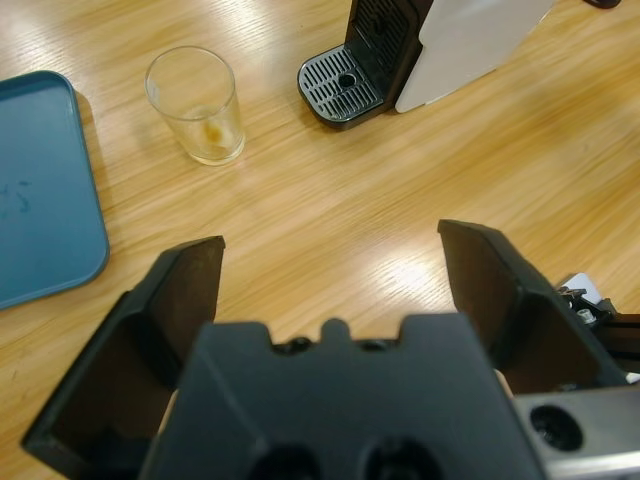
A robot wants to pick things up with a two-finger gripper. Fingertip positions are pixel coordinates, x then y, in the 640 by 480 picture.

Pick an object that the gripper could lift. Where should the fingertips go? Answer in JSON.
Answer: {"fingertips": [[148, 115], [244, 85]]}

